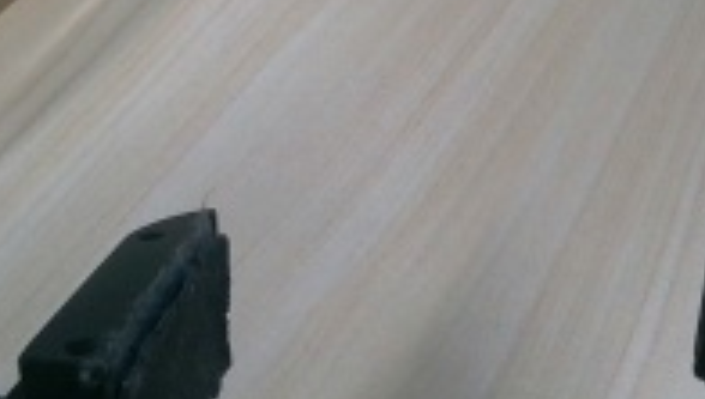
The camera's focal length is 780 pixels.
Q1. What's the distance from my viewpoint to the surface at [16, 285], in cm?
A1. The camera is 16 centimeters from the surface at [16, 285].

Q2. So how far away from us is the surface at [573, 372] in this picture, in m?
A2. 0.16 meters or so.

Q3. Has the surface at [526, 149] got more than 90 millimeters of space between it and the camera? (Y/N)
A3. Y.

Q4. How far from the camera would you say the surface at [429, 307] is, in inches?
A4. About 6 inches from the camera.

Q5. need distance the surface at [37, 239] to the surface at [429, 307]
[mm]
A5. Around 82 millimeters, point to point.

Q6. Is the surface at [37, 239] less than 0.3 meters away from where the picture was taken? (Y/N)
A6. Y.

